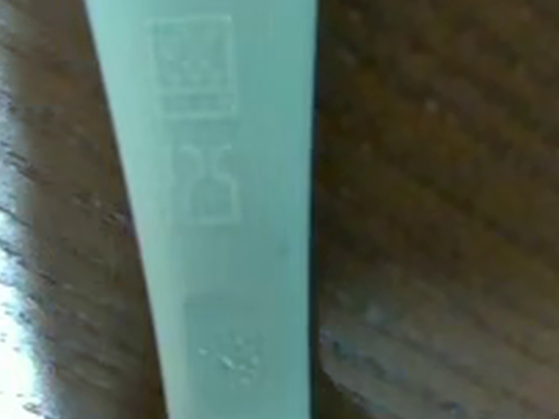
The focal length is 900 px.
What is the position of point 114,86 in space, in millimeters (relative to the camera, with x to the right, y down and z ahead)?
(-12, -9, 66)

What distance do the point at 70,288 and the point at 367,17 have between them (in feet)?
0.111

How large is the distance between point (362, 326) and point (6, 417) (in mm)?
35

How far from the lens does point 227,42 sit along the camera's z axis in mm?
63

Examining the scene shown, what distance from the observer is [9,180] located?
0.242 ft

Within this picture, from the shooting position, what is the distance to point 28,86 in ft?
0.232

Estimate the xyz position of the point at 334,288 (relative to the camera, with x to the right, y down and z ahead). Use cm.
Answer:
(0.5, 0.7, 7.7)

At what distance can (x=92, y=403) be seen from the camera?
0.271 ft

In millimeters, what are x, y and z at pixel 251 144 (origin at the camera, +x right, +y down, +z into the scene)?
(-2, -5, 66)

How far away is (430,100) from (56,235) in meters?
0.033

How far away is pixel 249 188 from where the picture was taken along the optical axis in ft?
0.222

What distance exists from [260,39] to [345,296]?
25 millimetres

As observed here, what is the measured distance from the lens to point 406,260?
75 mm

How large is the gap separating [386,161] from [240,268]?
0.57 inches

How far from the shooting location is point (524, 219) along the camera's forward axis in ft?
0.241

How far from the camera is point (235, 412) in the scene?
74mm

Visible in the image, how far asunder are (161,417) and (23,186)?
2.5cm

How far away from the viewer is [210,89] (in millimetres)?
65
